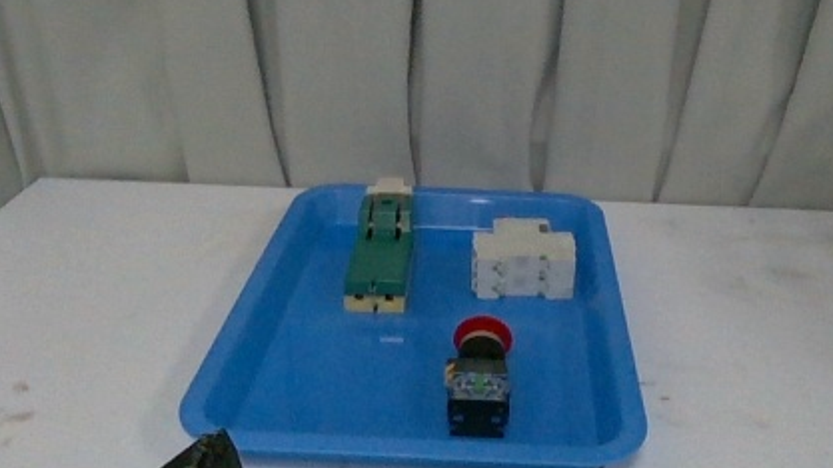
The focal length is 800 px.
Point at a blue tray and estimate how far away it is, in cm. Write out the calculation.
Location: (302, 377)
Opposite edges: (229, 316), (628, 337)
Size in the image = √((628 - 229)² + (337 - 316)²) = 400 px
Physical size ≈ 26.0 cm
Distance from the camera = focal length · physical size / size in the image = 800 · 26.0 / 400 = 52.0 cm
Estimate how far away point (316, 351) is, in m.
0.545
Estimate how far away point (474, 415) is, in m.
0.462
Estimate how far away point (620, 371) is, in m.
0.494
